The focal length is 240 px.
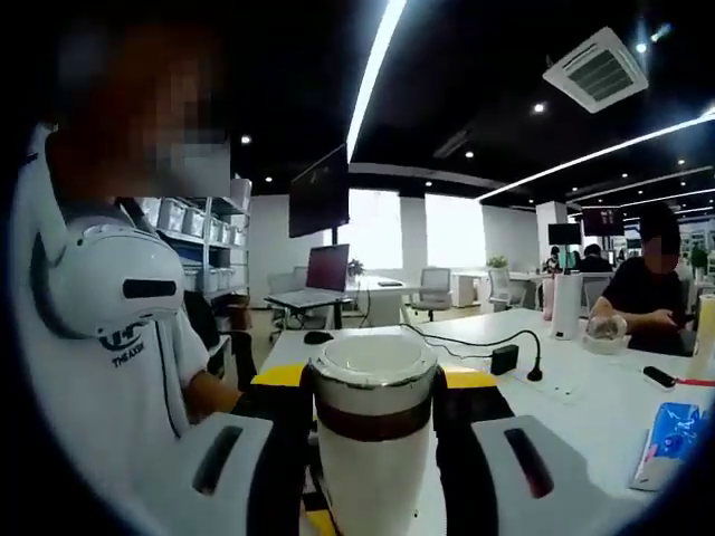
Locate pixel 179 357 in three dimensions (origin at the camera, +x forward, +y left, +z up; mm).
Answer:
(263, 312, -161)

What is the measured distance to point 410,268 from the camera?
503.4 cm

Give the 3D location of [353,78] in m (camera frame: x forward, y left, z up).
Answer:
(2.009, 0.184, 1.978)

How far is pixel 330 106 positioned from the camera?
2514 mm

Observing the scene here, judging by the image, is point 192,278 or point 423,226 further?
point 423,226

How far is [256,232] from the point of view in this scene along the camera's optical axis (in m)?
4.527

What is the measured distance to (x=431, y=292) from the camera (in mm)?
3214

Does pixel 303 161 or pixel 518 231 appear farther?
pixel 518 231

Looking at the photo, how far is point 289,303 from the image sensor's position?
0.934 metres

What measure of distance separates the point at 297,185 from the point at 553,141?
3942 mm

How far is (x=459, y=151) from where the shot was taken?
369.8 centimetres

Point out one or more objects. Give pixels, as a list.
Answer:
- lid [374, 374]

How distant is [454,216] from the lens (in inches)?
211.93

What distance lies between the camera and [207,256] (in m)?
1.906

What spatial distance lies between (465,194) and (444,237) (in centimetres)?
128.7

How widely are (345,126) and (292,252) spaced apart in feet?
8.966

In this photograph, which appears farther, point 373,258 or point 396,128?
point 373,258

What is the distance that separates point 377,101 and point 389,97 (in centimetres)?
17.0
